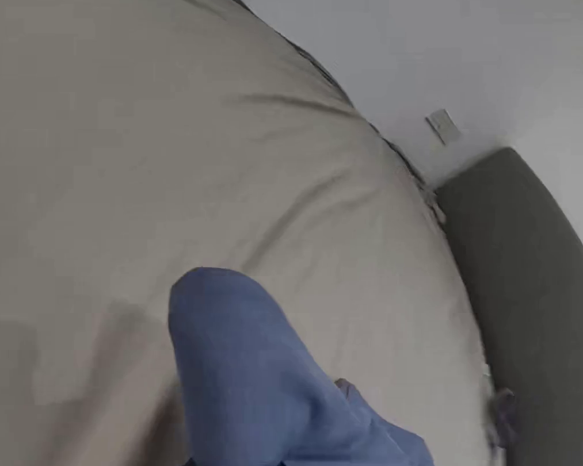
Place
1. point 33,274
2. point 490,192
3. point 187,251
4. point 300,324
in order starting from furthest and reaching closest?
point 490,192 > point 300,324 > point 187,251 > point 33,274

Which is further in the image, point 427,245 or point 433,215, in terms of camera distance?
point 433,215

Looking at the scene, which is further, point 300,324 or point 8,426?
point 300,324

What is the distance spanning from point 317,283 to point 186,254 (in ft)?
0.517

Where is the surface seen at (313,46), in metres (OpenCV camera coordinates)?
(0.108, -0.729, 1.171)

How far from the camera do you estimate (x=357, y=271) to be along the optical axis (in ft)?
1.437

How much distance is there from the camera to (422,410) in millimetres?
400

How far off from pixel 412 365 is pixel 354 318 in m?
0.157

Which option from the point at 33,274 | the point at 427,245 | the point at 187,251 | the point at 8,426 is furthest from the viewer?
the point at 427,245

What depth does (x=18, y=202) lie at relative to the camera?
0.151m

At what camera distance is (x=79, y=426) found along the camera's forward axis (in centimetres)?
11.5

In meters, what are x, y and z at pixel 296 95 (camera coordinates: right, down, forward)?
(0.019, -0.309, 0.707)

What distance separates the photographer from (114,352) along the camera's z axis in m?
0.151

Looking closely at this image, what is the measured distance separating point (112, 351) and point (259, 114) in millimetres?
416

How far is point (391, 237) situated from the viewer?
0.650m

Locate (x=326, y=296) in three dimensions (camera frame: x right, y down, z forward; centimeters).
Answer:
(3.7, 6.6, 34.4)

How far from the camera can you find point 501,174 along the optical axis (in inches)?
51.00

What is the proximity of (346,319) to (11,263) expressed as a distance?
1.042ft

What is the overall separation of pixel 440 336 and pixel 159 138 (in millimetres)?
622

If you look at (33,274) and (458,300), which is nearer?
(33,274)

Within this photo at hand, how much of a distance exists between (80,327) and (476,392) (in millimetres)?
881

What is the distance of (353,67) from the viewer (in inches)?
48.15

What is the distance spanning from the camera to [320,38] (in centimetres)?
114.7
